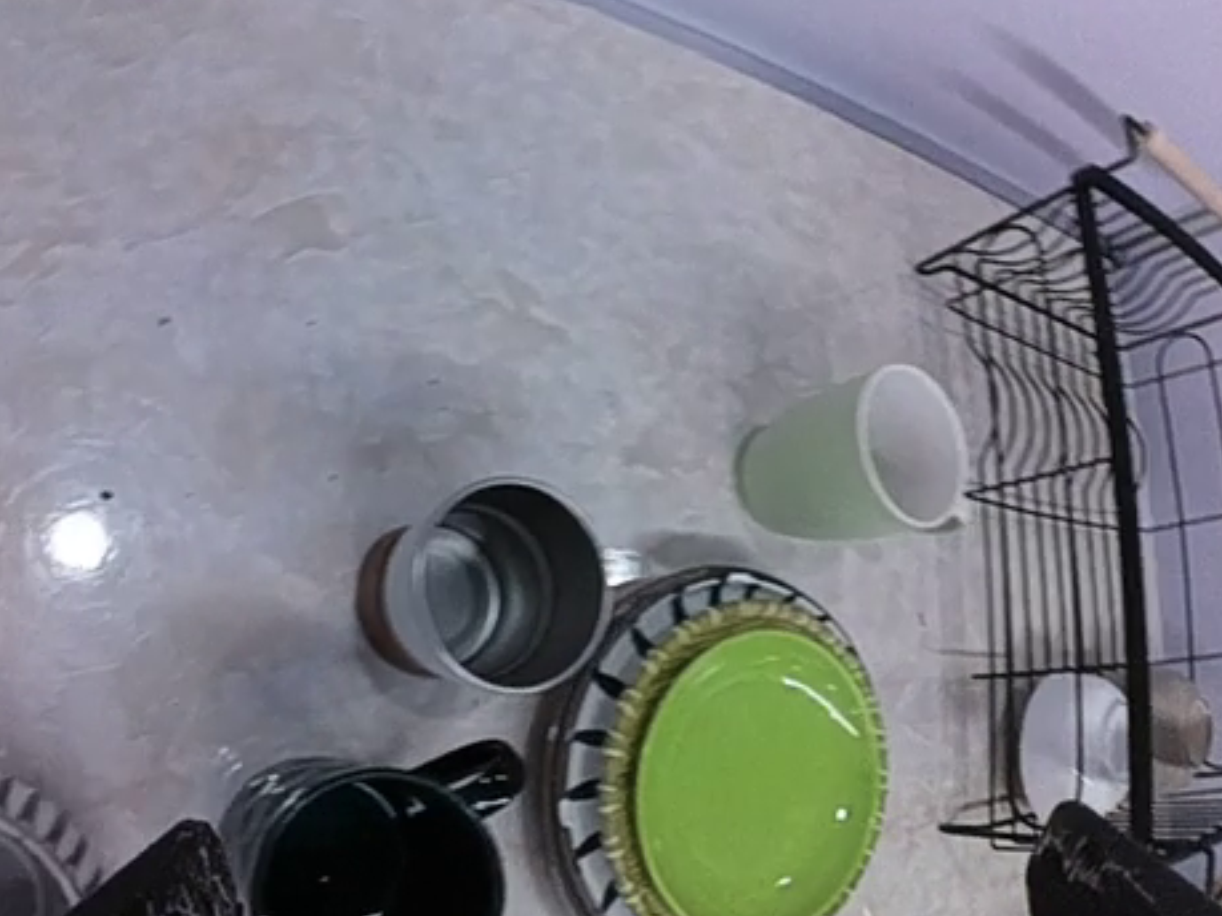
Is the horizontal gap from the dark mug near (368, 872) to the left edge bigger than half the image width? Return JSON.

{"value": "no"}

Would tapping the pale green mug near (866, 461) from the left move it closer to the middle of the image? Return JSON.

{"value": "no"}

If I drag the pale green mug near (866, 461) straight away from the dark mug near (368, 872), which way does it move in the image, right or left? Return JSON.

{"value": "right"}

